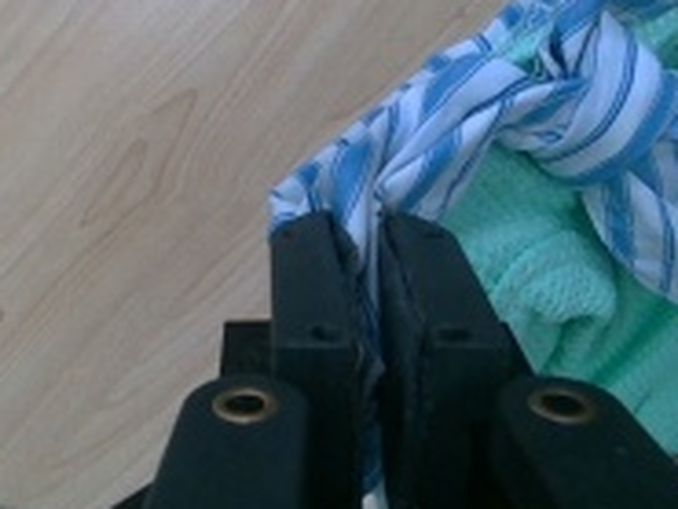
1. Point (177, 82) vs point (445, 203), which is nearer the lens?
point (445, 203)
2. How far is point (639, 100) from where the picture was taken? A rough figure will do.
10 cm
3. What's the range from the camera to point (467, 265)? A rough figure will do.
9 cm
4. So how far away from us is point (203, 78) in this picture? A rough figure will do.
27 cm
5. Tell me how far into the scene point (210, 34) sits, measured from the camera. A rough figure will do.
28 cm
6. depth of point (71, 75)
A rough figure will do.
28 cm
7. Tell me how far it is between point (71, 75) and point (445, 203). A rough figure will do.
22 cm
